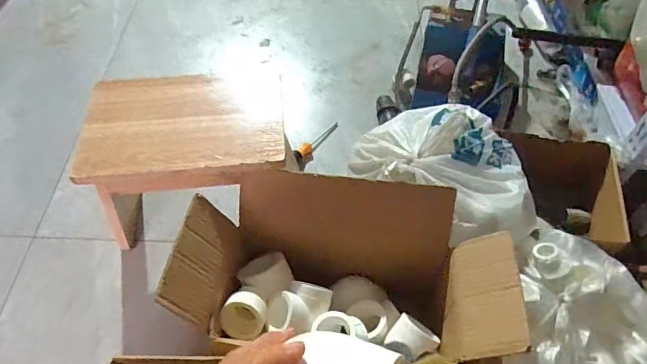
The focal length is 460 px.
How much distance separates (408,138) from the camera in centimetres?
74.3

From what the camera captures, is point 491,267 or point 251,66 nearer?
point 491,267

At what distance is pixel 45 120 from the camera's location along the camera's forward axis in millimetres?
1126

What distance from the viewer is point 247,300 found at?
650 millimetres

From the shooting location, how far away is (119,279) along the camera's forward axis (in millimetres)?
856

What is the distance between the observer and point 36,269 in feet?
2.878

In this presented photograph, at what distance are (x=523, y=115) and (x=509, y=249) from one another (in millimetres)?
606

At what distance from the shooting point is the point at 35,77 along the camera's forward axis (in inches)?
47.24

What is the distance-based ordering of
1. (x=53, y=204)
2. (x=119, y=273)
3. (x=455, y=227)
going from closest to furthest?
(x=455, y=227), (x=119, y=273), (x=53, y=204)

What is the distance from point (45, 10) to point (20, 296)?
0.906 m

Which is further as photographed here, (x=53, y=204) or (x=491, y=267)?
(x=53, y=204)

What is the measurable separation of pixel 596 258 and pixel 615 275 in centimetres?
3.4

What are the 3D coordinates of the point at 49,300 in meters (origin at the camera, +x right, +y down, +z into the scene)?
(-0.499, 0.216, 0.834)

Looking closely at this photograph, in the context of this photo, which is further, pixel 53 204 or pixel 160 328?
pixel 53 204

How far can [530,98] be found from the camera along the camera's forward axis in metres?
1.109

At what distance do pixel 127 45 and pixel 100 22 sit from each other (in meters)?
0.124

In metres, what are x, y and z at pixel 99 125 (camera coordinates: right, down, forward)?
(-0.347, -0.088, 0.707)

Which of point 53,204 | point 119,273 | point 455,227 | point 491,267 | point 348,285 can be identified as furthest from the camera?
point 53,204

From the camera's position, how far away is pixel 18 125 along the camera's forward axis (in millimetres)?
1111

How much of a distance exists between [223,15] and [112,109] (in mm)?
666

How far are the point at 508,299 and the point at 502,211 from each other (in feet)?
0.487

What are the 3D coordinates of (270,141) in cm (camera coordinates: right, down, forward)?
(-7.9, -6.1, 67.8)

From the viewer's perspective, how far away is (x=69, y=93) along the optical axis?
3.893ft
